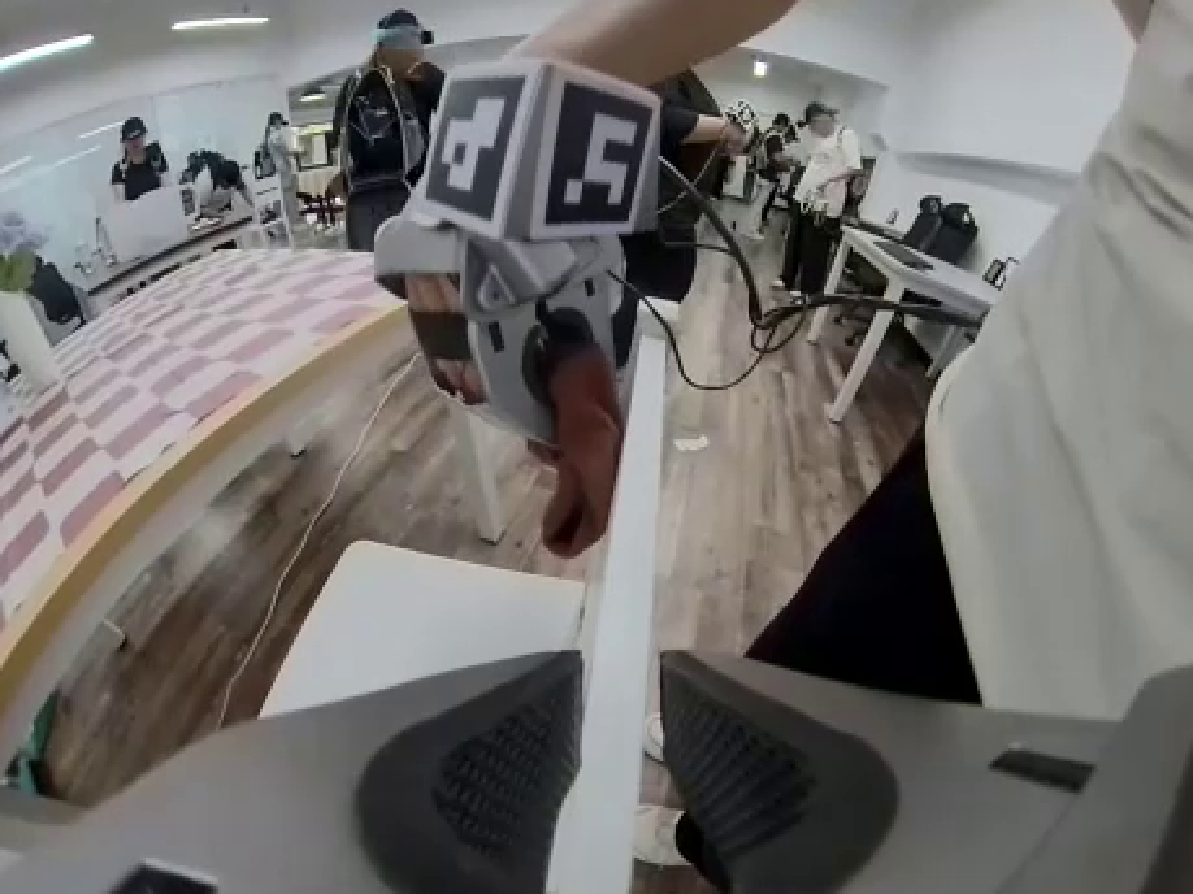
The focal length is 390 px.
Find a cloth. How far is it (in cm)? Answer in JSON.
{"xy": [586, 443], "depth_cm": 20.7}
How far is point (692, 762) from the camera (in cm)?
9.2
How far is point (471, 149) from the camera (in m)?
0.113
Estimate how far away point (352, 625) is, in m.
0.464
